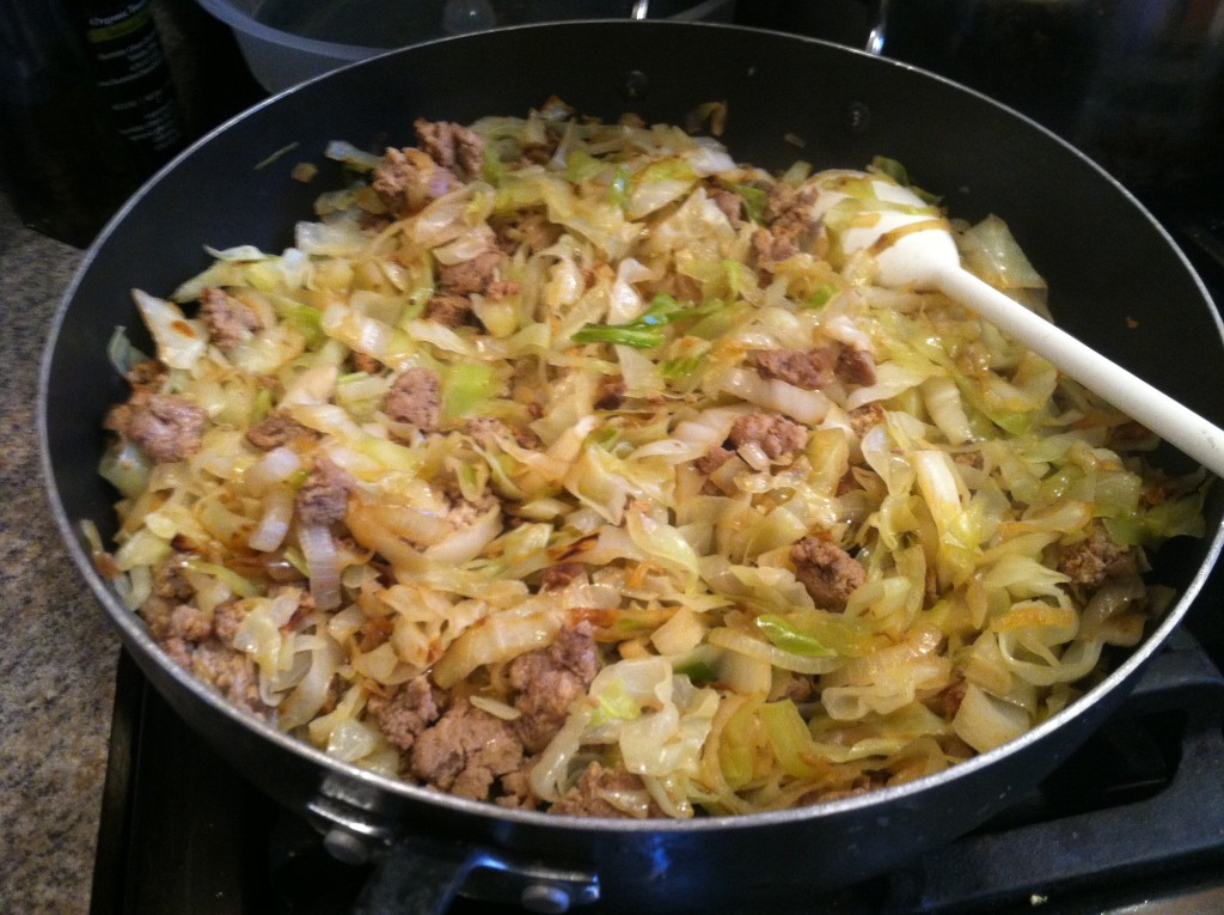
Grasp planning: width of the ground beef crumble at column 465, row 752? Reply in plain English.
That'd be about 0.027 m.
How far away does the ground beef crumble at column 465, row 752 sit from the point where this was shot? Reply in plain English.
The ground beef crumble at column 465, row 752 sits about 0.355 m away.
